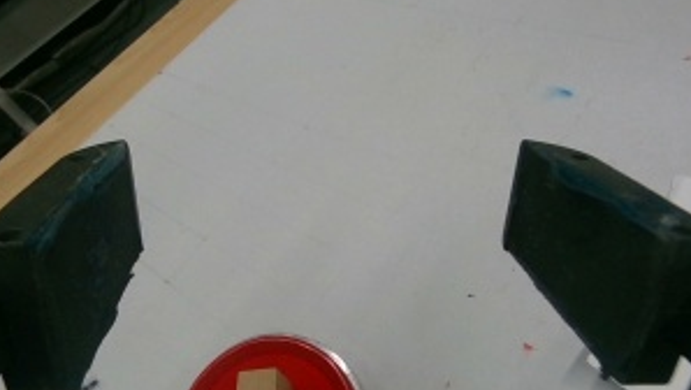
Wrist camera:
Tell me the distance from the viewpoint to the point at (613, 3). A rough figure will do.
30 cm

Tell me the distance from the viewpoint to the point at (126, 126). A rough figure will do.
35 cm

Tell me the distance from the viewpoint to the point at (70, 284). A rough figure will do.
7 cm

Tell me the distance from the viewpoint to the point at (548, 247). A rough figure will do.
10 cm

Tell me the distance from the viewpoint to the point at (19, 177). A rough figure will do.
37 cm

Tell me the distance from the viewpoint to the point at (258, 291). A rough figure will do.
24 cm

